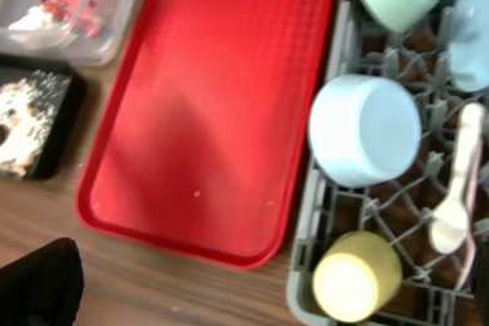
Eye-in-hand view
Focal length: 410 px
**Question:** Sideways adjustment for the white spoon located at (x=460, y=187) (mm)?
**Answer:** 183 to the right

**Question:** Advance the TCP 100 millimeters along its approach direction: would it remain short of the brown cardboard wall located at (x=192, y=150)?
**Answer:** not found

